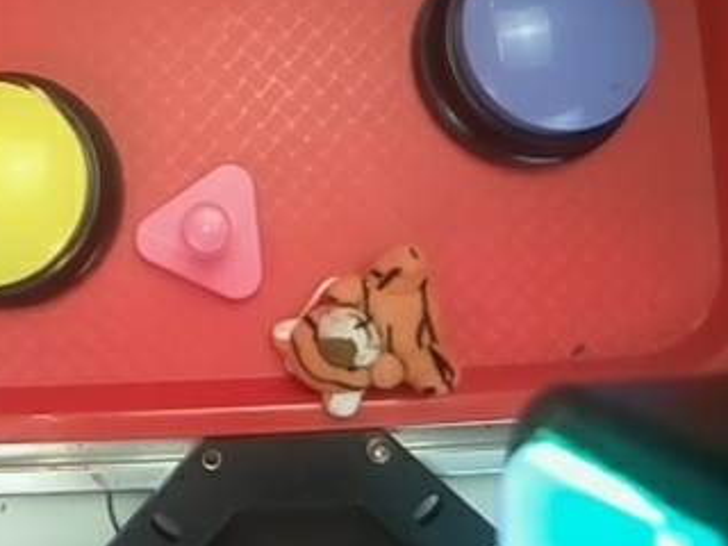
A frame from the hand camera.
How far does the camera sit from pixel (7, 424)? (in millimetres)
255 mm
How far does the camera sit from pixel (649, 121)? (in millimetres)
310 mm
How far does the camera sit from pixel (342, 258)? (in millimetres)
286 mm
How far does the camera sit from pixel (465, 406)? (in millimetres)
285 mm
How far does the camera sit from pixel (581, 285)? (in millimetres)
303 mm
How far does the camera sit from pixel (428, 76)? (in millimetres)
283 mm
